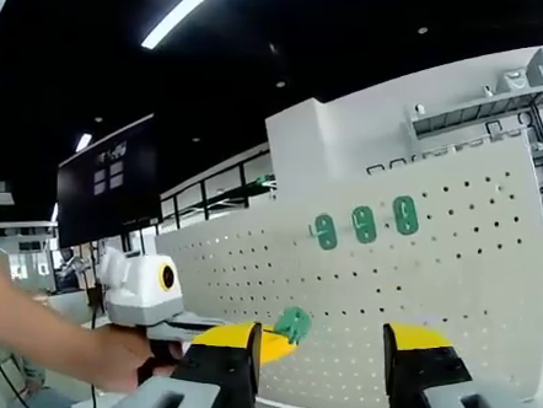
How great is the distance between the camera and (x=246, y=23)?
1935 mm

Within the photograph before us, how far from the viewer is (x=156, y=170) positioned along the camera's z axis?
0.736 meters

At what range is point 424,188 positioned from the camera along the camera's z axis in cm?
25.3

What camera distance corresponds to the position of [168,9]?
126.2 centimetres

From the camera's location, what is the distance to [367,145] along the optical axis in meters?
2.693

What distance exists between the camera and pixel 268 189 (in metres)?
4.134

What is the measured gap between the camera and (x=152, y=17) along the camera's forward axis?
1.601 metres

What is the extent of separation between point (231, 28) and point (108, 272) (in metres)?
2.429

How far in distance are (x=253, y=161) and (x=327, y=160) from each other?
5.853 ft

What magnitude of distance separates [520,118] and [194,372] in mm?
3228

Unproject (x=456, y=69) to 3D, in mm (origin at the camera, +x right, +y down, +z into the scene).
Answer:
(1947, -1506, 2028)

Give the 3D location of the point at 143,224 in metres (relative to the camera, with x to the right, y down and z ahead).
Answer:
(-0.393, 0.060, 0.722)

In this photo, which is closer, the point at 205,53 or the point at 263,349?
the point at 263,349

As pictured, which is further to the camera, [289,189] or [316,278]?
[289,189]

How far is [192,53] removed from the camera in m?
2.174

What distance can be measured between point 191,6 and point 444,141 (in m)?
2.576

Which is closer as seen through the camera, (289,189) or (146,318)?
(146,318)

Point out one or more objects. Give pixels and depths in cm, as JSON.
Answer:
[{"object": "white perforated pegboard panel", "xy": [450, 269], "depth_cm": 23.5}]
